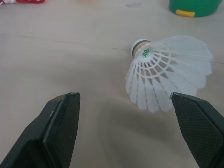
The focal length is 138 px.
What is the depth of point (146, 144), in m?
0.093
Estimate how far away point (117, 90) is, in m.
0.136
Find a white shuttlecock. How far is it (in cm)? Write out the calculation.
Position in the image: (168, 70)
Edges: (125, 77), (211, 70)
Apparent span = sqrt((211 - 125)**2 + (77 - 70)**2) = 86 px
Physical span ~ 8.4 cm
Distance from the camera = focal length * physical span / apparent span = 138 * 8.4 / 86 = 13.5 cm
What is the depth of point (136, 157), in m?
0.089
